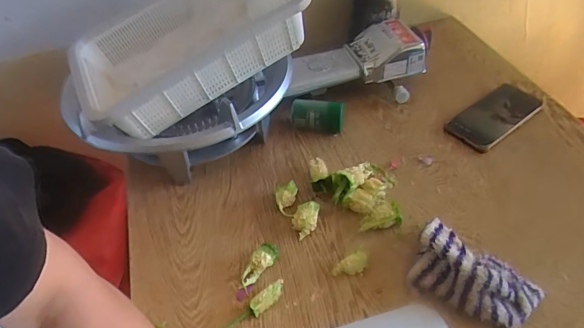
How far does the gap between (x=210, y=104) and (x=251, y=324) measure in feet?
0.998

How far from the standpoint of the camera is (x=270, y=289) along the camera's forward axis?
0.482 m

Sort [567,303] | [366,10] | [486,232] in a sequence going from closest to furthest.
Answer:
1. [567,303]
2. [486,232]
3. [366,10]

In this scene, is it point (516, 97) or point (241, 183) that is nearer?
point (241, 183)

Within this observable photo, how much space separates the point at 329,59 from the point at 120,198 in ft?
1.552

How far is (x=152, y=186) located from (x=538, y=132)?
592 millimetres

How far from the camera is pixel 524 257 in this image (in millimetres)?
510

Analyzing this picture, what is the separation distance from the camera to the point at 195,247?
542mm

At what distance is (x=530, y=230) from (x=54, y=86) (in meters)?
0.804

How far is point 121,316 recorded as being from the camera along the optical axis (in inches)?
12.62

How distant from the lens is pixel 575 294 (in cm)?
46.9

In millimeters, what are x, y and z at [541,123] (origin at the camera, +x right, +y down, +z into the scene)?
(391, -64, 650)

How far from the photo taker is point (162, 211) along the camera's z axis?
583 millimetres

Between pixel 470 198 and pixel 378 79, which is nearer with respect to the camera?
pixel 470 198

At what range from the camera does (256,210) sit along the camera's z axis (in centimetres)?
57.7

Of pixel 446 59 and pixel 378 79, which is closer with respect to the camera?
pixel 378 79

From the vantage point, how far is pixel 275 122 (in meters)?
0.717

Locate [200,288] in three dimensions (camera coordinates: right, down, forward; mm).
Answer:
(-112, 152, 508)

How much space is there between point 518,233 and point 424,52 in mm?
334

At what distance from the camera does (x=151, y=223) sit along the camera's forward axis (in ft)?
1.869

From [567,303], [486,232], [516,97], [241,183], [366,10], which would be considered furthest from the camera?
[366,10]

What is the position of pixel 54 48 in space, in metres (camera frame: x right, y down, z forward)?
(-0.426, -0.207, 0.742)

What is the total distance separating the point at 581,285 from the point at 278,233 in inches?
14.18
